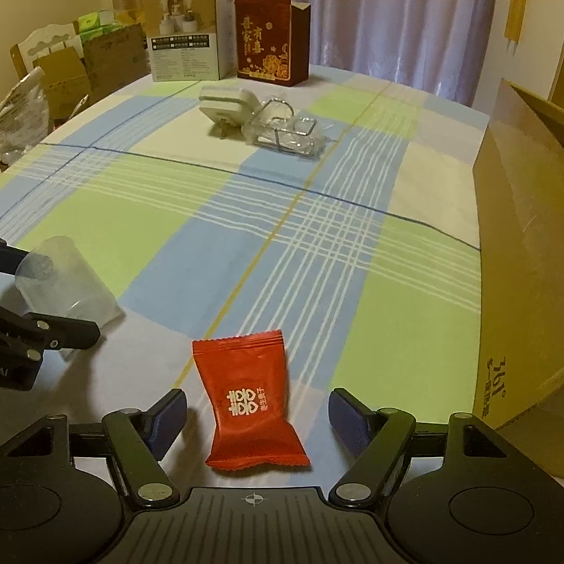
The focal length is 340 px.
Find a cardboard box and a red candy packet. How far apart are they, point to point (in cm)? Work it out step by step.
Cardboard box: at (273, 29), depth ≈ 36.9 cm
Red candy packet: at (243, 372), depth ≈ 14.2 cm
Difference across the image ≈ 44.5 cm
Depth difference = 36.9 − 14.2 = 22.7 cm
Distance = √(difference across the image² + depth difference²) = √(44.5² + 22.7²) = 50.0 cm
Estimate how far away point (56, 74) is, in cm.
79.9
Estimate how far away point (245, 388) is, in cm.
13.8
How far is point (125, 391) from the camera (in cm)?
17.5
